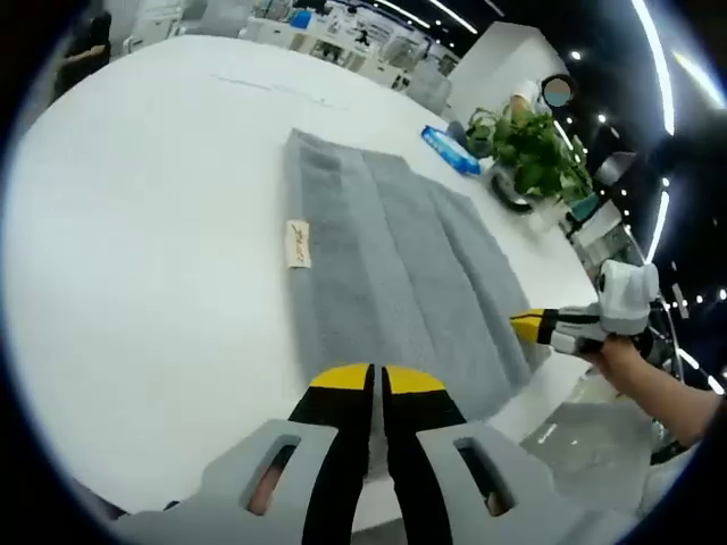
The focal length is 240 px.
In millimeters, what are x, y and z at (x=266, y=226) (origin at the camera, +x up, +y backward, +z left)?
(36, -201, 96)

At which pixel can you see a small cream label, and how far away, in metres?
(298, 244), 0.192 metres

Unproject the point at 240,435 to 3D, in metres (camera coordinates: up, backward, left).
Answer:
(-0.102, -0.102, 0.080)

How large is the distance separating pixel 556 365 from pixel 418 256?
1.092 ft

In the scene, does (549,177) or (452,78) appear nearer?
(549,177)

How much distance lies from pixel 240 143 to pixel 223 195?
10.5cm

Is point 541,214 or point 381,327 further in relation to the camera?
point 541,214

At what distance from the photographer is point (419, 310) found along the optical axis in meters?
0.208

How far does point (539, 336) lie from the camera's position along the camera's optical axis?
0.239 metres

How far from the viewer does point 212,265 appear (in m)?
0.156

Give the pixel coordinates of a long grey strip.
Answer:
[386,284]

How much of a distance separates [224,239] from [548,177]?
67.7cm

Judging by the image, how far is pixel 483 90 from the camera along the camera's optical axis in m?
2.470

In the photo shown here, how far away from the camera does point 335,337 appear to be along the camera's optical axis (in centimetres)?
16.1

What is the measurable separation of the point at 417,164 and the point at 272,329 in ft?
1.328

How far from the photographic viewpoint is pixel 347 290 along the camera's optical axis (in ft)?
0.611

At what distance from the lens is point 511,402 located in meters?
0.214

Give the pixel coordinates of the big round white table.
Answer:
(148, 227)

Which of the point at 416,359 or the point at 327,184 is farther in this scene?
the point at 327,184

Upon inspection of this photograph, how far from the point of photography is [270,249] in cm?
19.1
